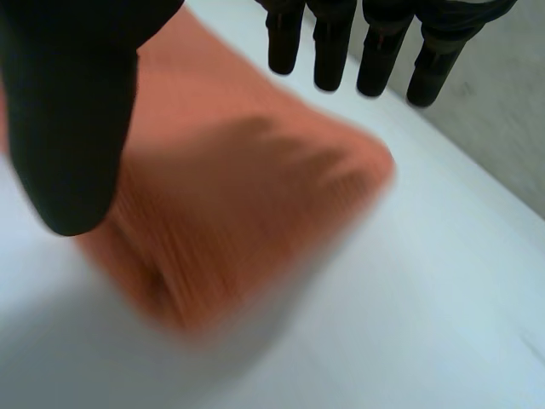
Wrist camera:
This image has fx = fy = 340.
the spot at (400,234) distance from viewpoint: 25.0 cm.
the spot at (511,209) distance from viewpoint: 46.3 cm.
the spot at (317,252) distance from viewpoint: 19.0 cm.
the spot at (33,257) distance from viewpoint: 11.7 cm.
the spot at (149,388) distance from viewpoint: 10.7 cm.
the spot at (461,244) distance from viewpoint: 29.3 cm.
